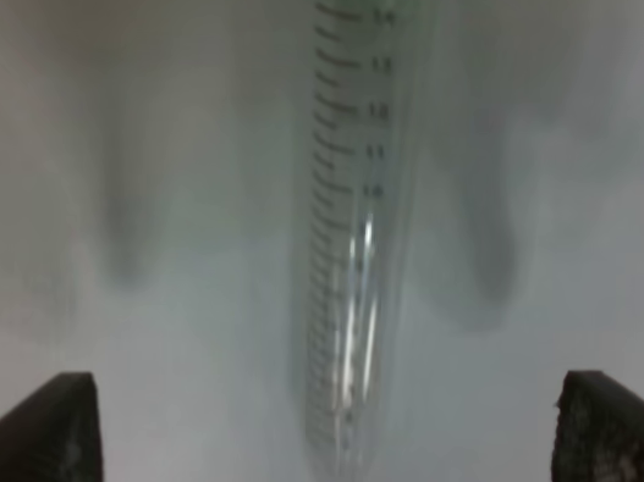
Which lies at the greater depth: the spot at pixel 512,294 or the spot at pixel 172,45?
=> the spot at pixel 512,294
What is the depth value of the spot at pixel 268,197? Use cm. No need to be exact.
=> 13 cm
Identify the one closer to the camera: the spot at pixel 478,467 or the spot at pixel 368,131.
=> the spot at pixel 368,131
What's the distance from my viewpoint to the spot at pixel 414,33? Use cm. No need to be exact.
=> 11 cm
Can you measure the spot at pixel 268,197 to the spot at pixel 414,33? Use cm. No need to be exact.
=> 4 cm
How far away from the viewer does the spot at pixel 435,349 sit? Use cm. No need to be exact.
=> 14 cm
